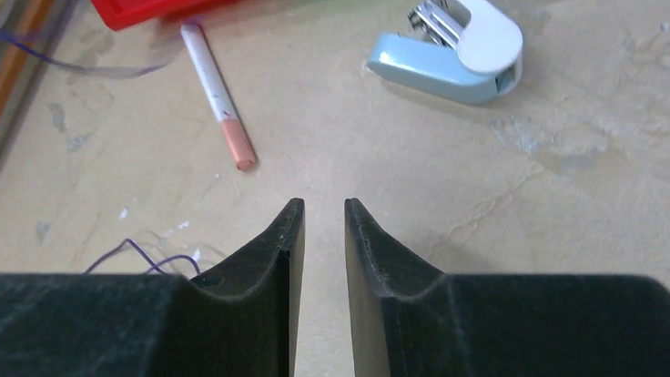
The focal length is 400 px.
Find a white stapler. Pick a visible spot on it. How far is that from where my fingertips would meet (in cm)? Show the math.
Where the fingertips would meet: pixel (323, 206), depth: about 15.0 cm
White stapler: pixel (463, 67), depth: about 16.8 cm
Forward = object depth - fingertip depth = 16.8 - 15.0 = 1.8 cm
Right of the fingertips: about 6.0 cm
Down from the fingertips: about -5.7 cm
Distance = sqrt(forward^2 + right^2 + down^2) = sqrt(1.8^2 + 6.0^2 + (-5.7)^2) = 8.5 cm
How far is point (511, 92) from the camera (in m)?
0.182
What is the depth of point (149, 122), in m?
0.276
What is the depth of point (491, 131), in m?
0.181
